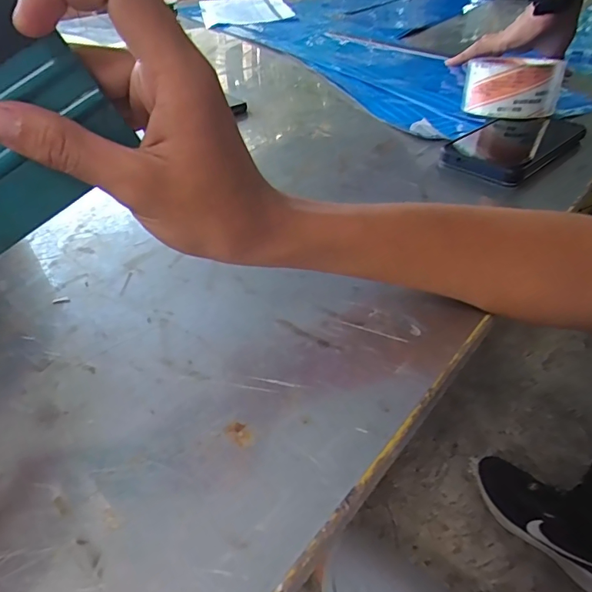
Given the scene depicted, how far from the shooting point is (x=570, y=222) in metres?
0.25

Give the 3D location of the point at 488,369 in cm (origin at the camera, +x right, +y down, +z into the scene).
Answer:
(47.1, 17.9, 111.1)

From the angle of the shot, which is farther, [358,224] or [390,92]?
[390,92]

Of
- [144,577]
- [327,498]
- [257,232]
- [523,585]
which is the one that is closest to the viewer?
[144,577]

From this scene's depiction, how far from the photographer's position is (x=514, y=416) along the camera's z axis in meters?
1.07

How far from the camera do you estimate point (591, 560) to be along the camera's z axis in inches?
30.45

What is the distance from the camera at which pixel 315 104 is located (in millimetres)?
584

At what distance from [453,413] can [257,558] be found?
0.96 metres

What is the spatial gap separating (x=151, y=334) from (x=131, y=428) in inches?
2.48

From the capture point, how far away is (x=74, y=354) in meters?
0.25

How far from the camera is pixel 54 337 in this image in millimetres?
262

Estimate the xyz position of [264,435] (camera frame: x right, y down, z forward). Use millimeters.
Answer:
(-14, 64, 210)

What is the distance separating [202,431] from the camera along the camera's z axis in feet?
0.69

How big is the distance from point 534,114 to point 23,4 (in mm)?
520

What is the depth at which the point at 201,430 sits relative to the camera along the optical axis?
212 millimetres

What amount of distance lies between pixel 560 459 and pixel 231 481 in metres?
1.01

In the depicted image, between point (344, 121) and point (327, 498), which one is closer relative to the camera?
point (327, 498)

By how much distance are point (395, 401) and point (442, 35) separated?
1.00 m

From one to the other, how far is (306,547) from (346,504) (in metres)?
0.02

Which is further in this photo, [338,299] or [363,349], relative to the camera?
[338,299]

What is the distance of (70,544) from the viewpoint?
0.571 feet

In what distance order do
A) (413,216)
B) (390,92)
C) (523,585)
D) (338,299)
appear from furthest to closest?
(523,585)
(390,92)
(338,299)
(413,216)

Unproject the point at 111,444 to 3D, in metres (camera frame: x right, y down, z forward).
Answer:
(-0.084, 0.068, 0.207)
